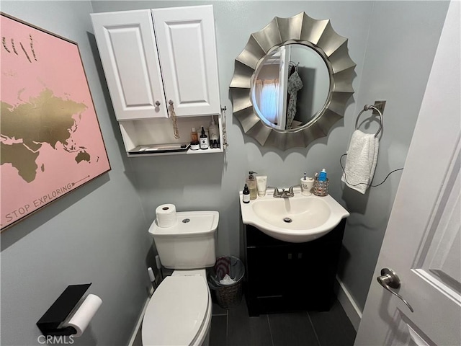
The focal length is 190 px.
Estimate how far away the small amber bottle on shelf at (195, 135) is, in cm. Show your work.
Endpoints: (194, 127), (194, 143)
Real size ≈ 10.5 cm
Apparent size = 143 - 127 = 16 px
Distance from the camera = focal length · real size / apparent size = 190 · 10.5 / 16 = 124.7 cm
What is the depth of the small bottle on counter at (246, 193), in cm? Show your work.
Endpoints: (246, 183), (246, 203)
Real size ≈ 14.2 cm
Apparent size = 203 - 183 = 20 px
Distance from the camera = focal length · real size / apparent size = 190 · 14.2 / 20 = 134.9 cm
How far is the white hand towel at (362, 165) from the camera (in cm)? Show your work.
Endpoints: (367, 133), (354, 189)
Real size ≈ 34.5 cm
Apparent size = √((367 - 354)² + (189 - 133)²) = 57 px
Distance from the camera = focal length · real size / apparent size = 190 · 34.5 / 57 = 115.0 cm
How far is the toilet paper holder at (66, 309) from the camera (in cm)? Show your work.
Endpoints: (91, 283), (45, 336)
Real size ≈ 26.4 cm
Apparent size = √((91 - 45)² + (336 - 283)²) = 70 px
Distance from the camera = focal length · real size / apparent size = 190 · 26.4 / 70 = 71.7 cm
